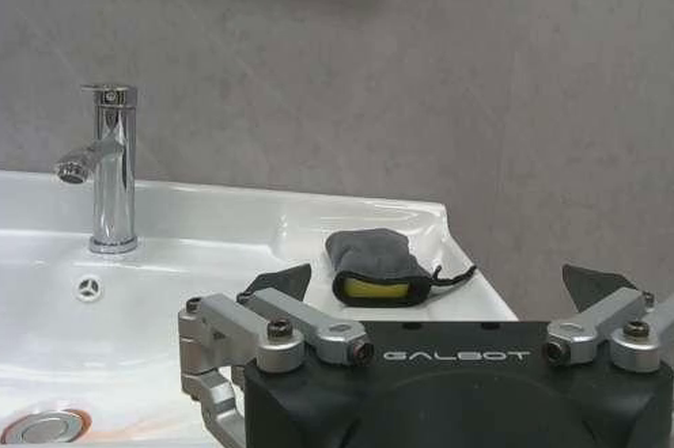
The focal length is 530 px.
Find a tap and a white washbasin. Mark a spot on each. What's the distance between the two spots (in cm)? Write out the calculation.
Tap: pixel (109, 156), depth ≈ 57.3 cm
White washbasin: pixel (67, 345), depth ≈ 55.2 cm
Offset across the image ≈ 20.1 cm
Depth offset = 57.3 - 55.2 = 2.1 cm
Total distance = √(offset across the image² + depth offset²) = √(20.1² + 2.1²) = 20.2 cm
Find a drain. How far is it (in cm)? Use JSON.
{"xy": [87, 292], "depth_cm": 56.3}
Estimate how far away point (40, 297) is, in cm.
55.5
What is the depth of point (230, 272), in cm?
59.8
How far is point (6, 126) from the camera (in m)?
0.648
